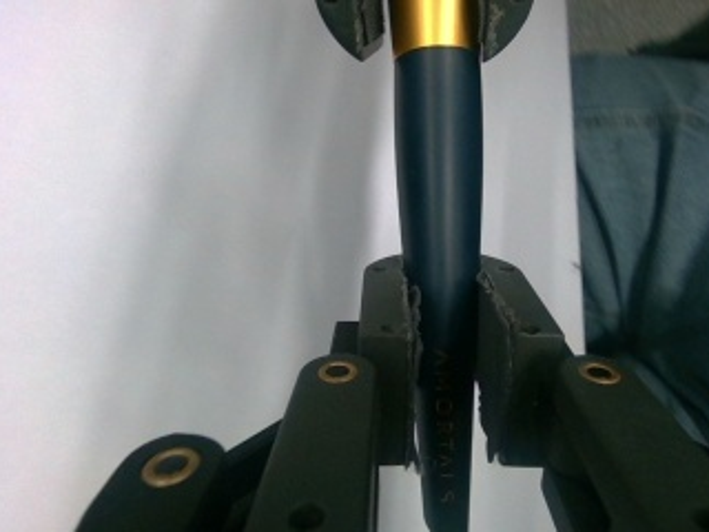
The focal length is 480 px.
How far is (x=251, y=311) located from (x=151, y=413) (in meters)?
0.045

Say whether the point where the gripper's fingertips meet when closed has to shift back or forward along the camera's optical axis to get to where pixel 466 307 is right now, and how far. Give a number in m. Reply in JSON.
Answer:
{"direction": "back", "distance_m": 0.023}

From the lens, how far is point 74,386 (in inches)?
6.62

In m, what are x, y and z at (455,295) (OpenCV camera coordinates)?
(0.019, 0.006, 0.088)

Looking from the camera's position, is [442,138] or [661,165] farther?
[661,165]

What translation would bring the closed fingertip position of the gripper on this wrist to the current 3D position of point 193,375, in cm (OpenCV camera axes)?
(-7.3, 2.9, 5.3)

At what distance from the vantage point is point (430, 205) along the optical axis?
8.4 cm

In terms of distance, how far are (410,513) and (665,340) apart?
0.202 m

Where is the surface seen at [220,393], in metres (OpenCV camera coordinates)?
(-0.044, 0.042, 0.163)

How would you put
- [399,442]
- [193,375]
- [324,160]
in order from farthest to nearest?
[324,160]
[193,375]
[399,442]

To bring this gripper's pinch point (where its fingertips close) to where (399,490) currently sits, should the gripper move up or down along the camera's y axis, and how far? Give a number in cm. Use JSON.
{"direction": "down", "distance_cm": 5.9}

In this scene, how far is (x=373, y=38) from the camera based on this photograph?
0.088 m

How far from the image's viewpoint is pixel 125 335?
0.172m

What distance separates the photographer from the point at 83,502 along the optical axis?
157 mm

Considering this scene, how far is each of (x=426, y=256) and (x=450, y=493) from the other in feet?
0.161

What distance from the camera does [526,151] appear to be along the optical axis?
0.179m

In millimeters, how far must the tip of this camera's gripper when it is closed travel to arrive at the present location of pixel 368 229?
68

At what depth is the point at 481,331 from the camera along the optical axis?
0.288ft

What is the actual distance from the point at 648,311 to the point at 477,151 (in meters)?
0.245

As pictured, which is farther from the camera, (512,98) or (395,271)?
(512,98)

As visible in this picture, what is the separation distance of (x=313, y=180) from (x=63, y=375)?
0.355 ft

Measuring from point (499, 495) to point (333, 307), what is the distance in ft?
0.263

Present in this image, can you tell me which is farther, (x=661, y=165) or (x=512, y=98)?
(x=661, y=165)

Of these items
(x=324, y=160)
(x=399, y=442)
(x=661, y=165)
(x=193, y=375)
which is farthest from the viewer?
(x=661, y=165)

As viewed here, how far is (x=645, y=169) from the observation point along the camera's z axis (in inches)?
10.03

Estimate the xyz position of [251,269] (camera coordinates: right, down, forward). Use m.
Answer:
(-0.036, 0.001, 0.175)

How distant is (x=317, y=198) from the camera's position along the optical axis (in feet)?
0.594
